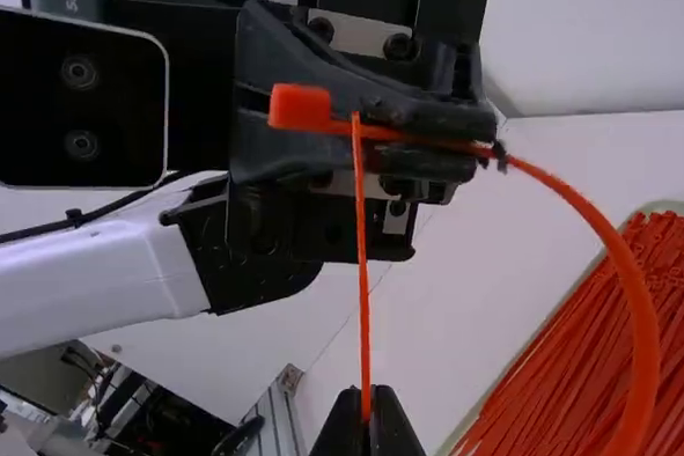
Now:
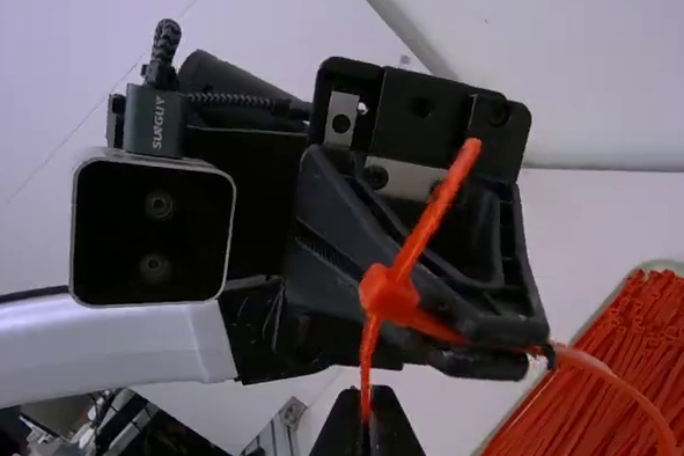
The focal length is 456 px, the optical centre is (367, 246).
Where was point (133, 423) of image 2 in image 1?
[133, 398]
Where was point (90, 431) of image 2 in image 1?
[92, 408]
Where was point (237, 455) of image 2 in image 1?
[237, 423]
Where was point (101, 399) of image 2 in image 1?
[99, 378]
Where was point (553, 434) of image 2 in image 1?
[554, 385]
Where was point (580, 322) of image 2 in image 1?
[578, 270]
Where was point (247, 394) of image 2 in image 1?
[241, 363]
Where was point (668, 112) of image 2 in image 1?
[668, 44]
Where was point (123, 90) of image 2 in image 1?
hidden
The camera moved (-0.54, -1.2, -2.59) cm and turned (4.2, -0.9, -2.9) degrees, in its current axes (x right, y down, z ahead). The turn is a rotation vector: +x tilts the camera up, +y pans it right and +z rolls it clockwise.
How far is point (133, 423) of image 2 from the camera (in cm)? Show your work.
In image 1: (133, 398)
Lens distortion: small
With the camera's turn undone = (133, 398) rotated by (-4.2, 0.9, 2.9) degrees = (128, 422)
Parallax in x = 128 - 133 = -5 px, too small to triangulate
Estimated depth ≈ 166.1 cm
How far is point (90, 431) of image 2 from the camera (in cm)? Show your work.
In image 1: (92, 408)
Lens distortion: small
With the camera's turn undone = (92, 408) rotated by (-4.2, 0.9, 2.9) degrees = (85, 431)
Parallax in x = 85 - 90 = -5 px, too small to triangulate
Estimated depth ≈ 164.1 cm
